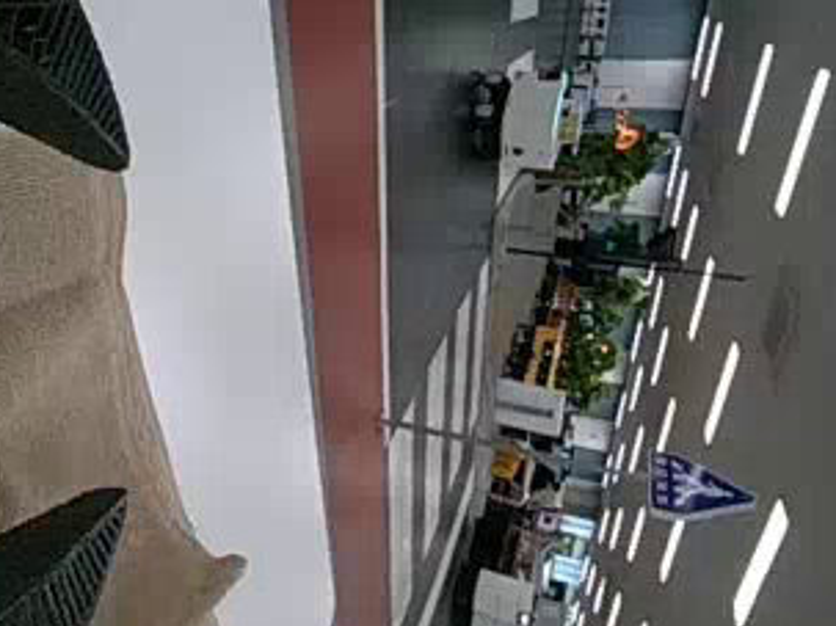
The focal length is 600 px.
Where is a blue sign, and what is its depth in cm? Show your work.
Location: (693, 495)
Endpoints: (649, 486), (738, 486)
Size in the image = 738 - 649 = 89 px
Real size ≈ 42.9 cm
Distance from the camera = focal length · real size / size in the image = 600 · 42.9 / 89 = 289.2 cm
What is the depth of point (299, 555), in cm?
65.6
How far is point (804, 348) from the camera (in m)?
4.44
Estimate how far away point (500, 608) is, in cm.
746.3
